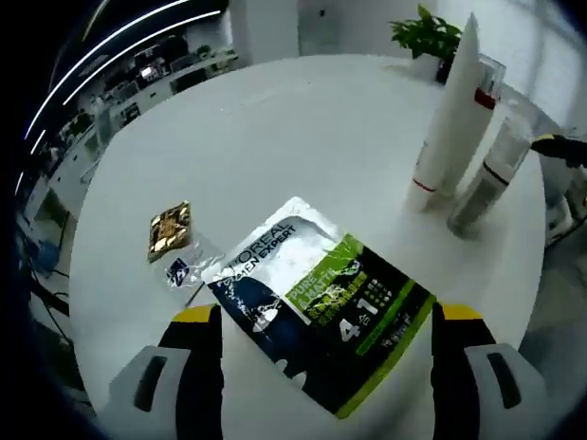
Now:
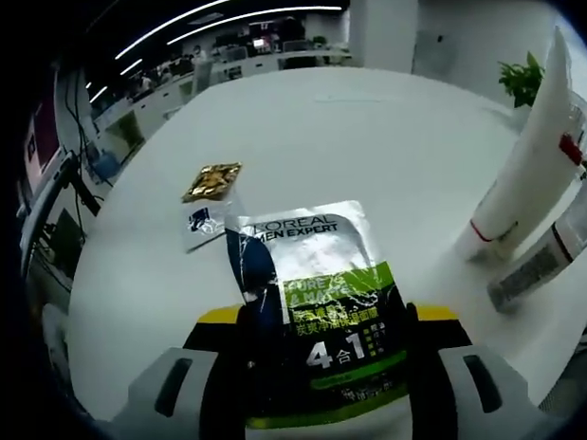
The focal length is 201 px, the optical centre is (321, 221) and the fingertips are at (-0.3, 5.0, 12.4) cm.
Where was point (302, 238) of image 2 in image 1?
[274, 253]
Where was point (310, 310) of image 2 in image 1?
[318, 302]
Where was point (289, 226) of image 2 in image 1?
[257, 249]
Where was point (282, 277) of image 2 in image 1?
[281, 292]
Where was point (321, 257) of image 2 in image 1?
[299, 259]
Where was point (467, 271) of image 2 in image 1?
[425, 219]
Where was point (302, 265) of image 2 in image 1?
[290, 274]
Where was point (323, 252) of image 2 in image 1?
[297, 254]
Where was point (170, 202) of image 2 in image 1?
[137, 268]
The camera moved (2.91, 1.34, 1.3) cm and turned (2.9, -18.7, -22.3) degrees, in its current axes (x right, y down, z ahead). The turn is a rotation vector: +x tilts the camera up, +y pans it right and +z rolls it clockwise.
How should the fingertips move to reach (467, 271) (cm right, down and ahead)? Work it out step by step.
Same point in image 1: (425, 219)
Lens distortion: too large to triangulate
Depth ≈ 13.1 cm
Right of the camera ≈ 12.2 cm
Down from the camera ≈ 4.2 cm
Offset = (right, down, depth) - fingertips = (12.2, 4.2, 13.1) - (-0.3, 5.0, 12.4) = (12.5, -0.8, 0.7) cm
Between the fingers? no
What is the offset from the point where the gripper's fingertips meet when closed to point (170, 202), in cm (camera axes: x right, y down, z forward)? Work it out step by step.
Same point in image 1: (137, 268)
Lens distortion: too large to triangulate
Depth ≈ 19.0 cm
Right of the camera ≈ -18.2 cm
Down from the camera ≈ -2.3 cm
Offset = (right, down, depth) - fingertips = (-18.2, -2.3, 19.0) - (-0.3, 5.0, 12.4) = (-17.9, -7.3, 6.6) cm
Between the fingers? no
